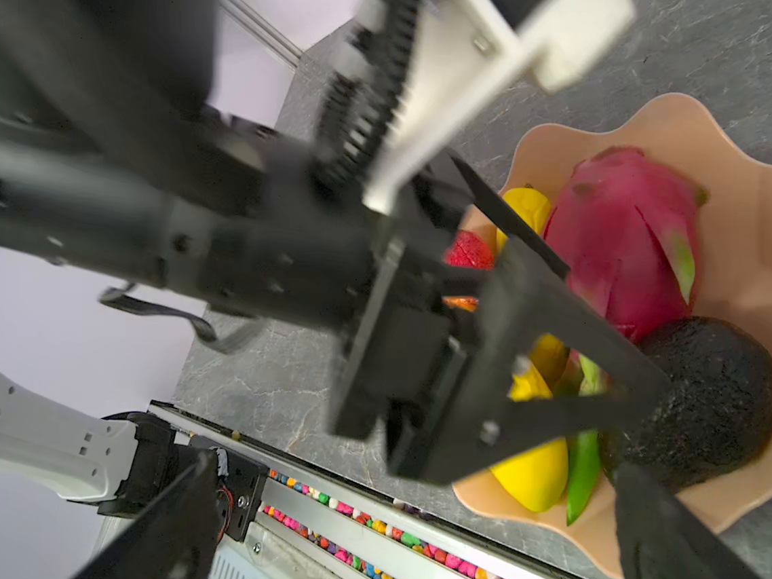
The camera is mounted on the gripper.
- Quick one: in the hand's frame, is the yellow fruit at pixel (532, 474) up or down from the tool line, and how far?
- down 12.1 centimetres
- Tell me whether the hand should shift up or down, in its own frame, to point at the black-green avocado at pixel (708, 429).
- down
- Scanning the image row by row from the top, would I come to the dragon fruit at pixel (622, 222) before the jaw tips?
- yep
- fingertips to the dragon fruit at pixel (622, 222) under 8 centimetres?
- nope
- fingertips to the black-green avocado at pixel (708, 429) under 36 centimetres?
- yep
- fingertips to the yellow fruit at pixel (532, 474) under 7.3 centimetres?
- nope
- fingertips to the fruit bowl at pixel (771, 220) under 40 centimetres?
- yep
